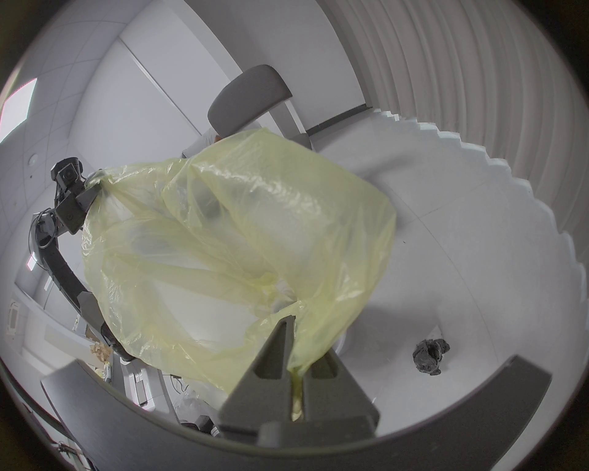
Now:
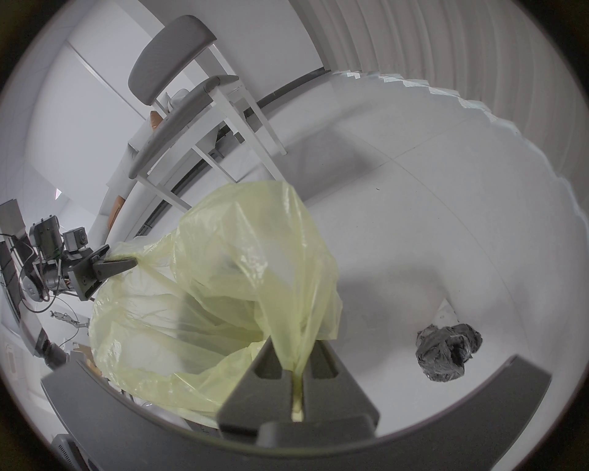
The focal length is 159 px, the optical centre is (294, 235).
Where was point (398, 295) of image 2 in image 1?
[406, 319]
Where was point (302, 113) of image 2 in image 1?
[347, 155]
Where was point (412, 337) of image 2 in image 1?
[411, 346]
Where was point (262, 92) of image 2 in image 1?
[310, 122]
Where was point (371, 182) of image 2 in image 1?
[399, 235]
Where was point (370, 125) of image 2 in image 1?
[405, 181]
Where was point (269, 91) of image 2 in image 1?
[316, 123]
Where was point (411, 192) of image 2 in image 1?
[427, 248]
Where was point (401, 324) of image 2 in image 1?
[406, 338]
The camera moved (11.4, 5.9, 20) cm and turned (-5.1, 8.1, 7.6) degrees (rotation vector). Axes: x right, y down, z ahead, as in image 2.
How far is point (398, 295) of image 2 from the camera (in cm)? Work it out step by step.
Match in image 1: (406, 319)
Lens distortion: too large to triangulate
Depth ≈ 30.1 cm
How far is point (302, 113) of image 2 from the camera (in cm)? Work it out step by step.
Match in image 1: (347, 155)
Lens distortion: too large to triangulate
Depth ≈ 95.5 cm
